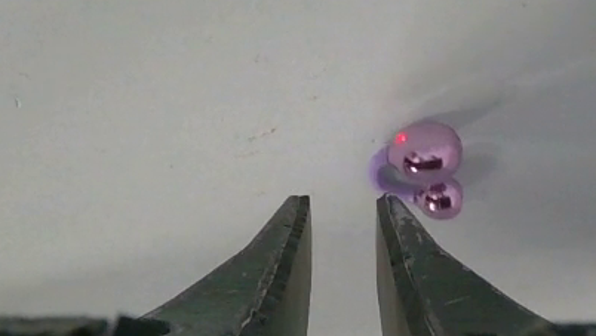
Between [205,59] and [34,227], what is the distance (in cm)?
6.7

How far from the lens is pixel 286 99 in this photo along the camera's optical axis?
163mm

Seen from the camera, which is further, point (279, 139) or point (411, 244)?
point (279, 139)

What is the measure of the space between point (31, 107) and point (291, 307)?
3.90 inches

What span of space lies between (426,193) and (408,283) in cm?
8.9

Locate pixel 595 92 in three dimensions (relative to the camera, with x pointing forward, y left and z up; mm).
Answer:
(169, -82, 21)

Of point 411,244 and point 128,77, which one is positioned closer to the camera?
point 411,244

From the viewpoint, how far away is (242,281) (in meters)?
0.094

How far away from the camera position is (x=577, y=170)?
18.2 centimetres

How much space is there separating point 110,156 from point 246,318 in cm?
10.0

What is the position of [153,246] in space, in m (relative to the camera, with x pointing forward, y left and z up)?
(0.184, 0.040, -0.022)

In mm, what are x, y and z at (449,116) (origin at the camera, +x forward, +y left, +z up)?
(169, -41, 14)

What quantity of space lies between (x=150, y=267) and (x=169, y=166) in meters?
0.034

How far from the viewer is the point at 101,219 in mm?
178

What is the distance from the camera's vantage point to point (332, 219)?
18.4 cm

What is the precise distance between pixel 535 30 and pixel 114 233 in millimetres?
125

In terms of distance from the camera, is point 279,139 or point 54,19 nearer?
point 54,19

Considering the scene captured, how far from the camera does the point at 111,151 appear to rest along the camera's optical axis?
0.548 feet

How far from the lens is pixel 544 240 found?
0.640 feet

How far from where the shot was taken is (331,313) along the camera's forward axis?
0.203m

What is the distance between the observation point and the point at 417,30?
0.512 ft

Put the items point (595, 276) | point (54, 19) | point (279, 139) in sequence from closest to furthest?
point (54, 19) < point (279, 139) < point (595, 276)

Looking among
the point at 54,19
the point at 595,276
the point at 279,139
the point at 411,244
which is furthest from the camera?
the point at 595,276
